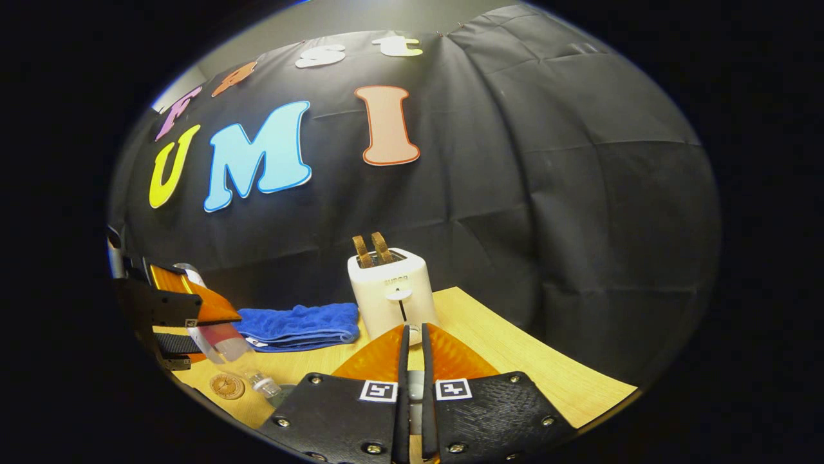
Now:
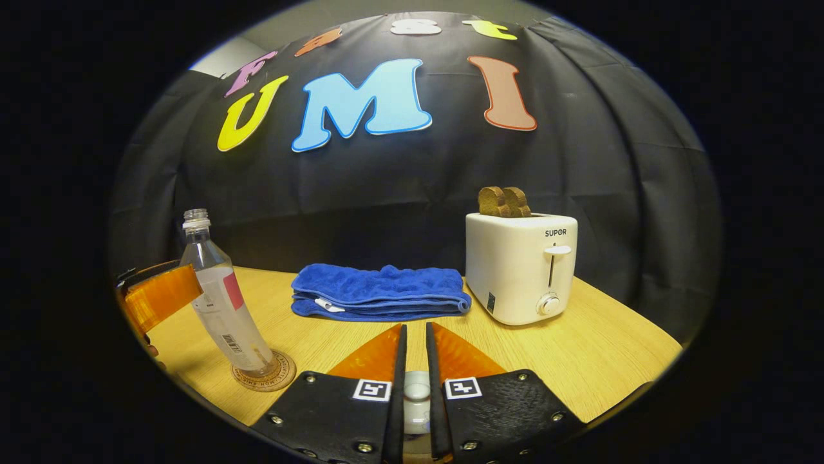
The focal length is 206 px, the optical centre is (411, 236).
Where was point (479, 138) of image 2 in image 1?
[359, 180]
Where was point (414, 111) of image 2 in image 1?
[297, 165]
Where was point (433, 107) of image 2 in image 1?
[314, 157]
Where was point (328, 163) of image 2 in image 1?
[233, 222]
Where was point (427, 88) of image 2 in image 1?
[311, 135]
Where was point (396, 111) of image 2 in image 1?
[282, 166]
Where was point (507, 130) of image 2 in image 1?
[386, 166]
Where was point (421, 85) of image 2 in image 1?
[305, 133]
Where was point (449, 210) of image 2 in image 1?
[341, 252]
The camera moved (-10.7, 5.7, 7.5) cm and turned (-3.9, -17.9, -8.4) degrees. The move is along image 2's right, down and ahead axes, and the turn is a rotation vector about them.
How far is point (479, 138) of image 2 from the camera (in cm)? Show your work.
Match in image 1: (359, 180)
Lens distortion: too large to triangulate
Depth ≈ 39.2 cm
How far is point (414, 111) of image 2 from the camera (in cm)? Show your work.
Match in image 1: (297, 165)
Lens distortion: too large to triangulate
Depth ≈ 37.2 cm
